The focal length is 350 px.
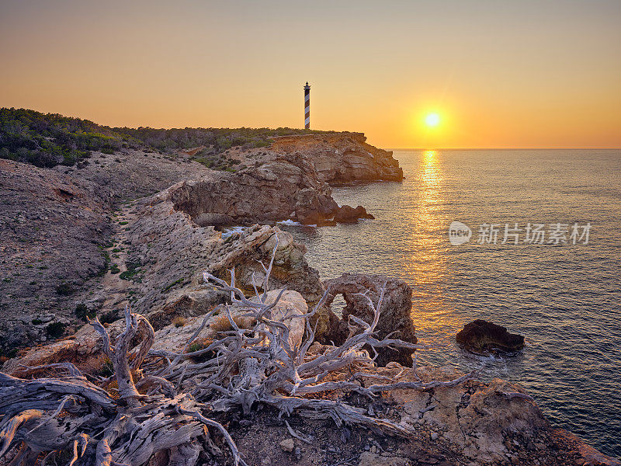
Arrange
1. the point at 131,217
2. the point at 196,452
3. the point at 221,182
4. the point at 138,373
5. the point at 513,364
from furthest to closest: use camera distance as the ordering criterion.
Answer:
the point at 221,182, the point at 131,217, the point at 513,364, the point at 138,373, the point at 196,452

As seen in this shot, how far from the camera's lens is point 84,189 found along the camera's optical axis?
41375mm

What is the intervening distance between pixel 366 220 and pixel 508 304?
3268cm

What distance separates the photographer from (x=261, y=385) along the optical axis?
8.12 m

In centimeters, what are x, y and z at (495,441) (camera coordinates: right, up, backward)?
(392, -442, -750)

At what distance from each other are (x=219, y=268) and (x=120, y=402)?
12552mm

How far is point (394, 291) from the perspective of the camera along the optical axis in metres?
22.9

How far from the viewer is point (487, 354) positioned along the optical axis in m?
23.6

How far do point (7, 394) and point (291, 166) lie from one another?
57.1 m

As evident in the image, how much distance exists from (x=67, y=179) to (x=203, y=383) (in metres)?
42.4

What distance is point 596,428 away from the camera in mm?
17594

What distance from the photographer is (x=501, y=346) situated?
23.8m

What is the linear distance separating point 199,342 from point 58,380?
16.9 ft

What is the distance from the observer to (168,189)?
152ft

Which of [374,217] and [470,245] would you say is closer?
[470,245]

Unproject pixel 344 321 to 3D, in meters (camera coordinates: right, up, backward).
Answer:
(2.17, -5.67, -22.80)

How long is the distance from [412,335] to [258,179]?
39.8 meters

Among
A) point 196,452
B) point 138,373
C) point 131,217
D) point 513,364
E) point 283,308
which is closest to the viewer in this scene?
point 196,452

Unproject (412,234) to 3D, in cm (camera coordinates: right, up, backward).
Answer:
(1500, -17, -5203)

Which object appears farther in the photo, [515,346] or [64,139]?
[64,139]

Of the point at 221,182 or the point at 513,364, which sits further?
the point at 221,182

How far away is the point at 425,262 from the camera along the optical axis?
131 ft

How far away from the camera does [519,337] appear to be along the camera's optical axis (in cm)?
2408
